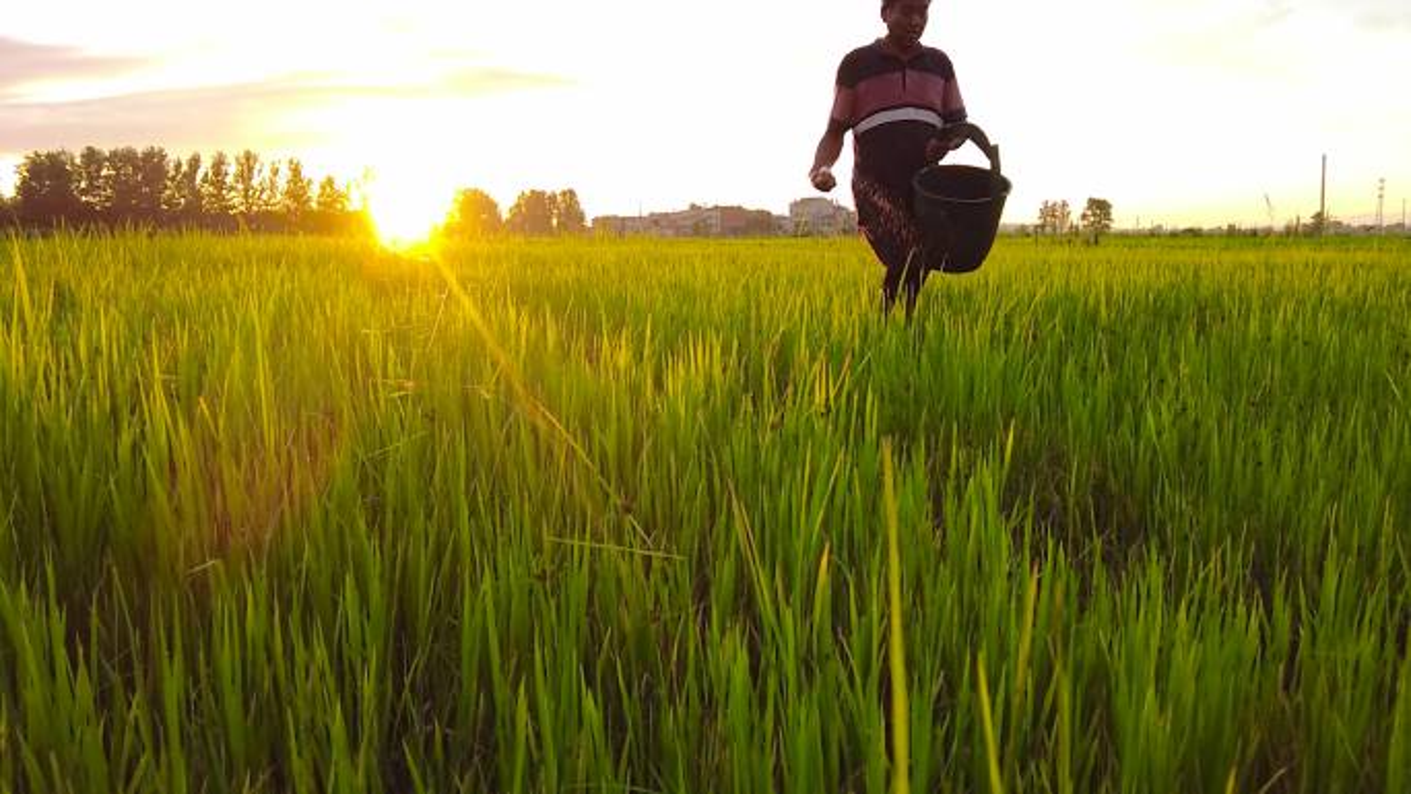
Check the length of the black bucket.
1.4 feet.
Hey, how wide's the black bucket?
0.8 feet.
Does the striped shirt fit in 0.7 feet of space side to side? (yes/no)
No.
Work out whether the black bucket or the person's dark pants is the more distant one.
The person's dark pants.
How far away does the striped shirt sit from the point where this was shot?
12.4 feet.
